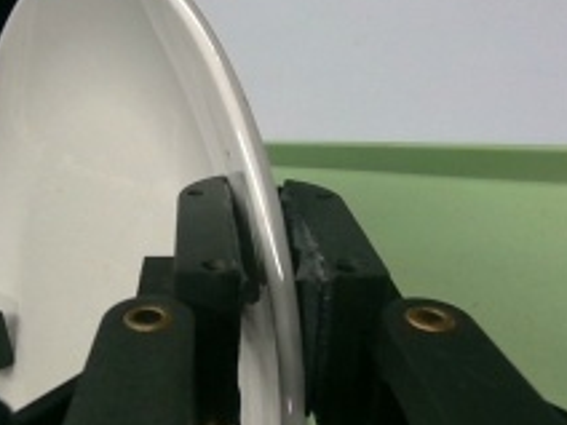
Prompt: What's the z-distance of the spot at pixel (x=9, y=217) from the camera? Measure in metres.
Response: It's roughly 0.214 metres from the lens.

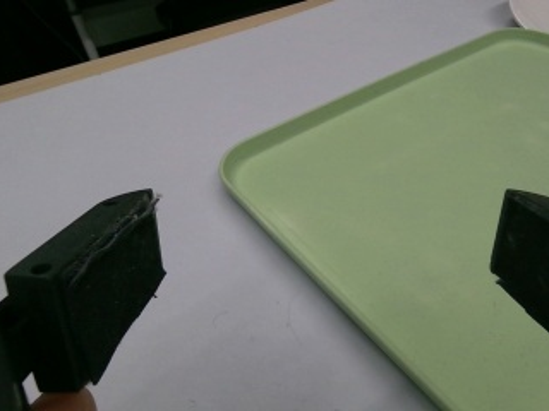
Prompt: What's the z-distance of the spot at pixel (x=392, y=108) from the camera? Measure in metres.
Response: It's roughly 0.298 metres from the lens.

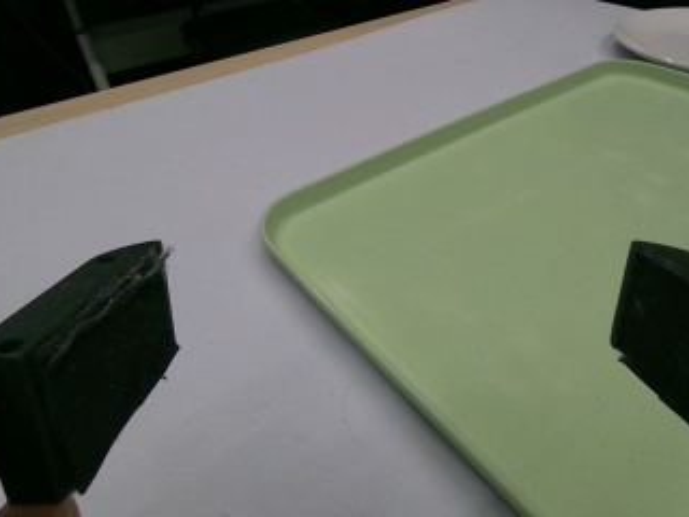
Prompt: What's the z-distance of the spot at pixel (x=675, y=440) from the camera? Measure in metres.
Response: It's roughly 0.162 metres from the lens.

